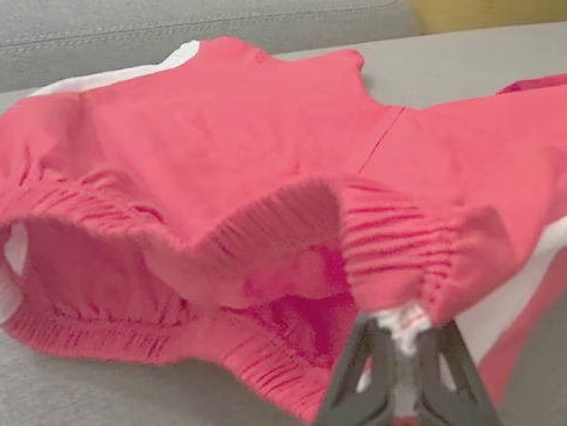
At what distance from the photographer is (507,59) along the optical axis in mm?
441

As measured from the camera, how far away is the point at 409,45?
457mm

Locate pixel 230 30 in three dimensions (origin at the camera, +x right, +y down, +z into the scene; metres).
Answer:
(-0.048, -0.175, 0.586)

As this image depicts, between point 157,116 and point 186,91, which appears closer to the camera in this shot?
point 157,116

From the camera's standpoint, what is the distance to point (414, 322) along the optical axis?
0.289 feet

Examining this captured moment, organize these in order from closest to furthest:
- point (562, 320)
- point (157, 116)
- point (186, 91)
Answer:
point (562, 320) → point (157, 116) → point (186, 91)

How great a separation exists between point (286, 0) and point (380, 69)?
0.24m

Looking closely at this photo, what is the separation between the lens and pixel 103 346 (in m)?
0.21

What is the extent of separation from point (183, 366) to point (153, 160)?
102 mm

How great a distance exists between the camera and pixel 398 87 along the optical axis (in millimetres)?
387

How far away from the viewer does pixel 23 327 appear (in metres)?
0.21

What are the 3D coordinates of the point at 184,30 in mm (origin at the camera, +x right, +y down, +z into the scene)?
(-87, -167, 570)

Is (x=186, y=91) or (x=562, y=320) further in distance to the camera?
(x=186, y=91)

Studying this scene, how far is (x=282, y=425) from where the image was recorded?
0.638ft

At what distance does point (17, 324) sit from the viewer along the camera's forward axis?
21.4 centimetres

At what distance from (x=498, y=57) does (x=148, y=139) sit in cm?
29.3

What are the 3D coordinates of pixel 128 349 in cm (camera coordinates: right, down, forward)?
(-5.2, 4.7, 20.5)

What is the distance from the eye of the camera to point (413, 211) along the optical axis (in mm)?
97

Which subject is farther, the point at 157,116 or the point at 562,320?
the point at 157,116

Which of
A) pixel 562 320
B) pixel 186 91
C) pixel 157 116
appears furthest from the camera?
pixel 186 91

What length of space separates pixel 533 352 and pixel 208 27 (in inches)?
18.16

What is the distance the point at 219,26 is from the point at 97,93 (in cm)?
26.9

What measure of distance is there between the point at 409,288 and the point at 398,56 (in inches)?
14.84
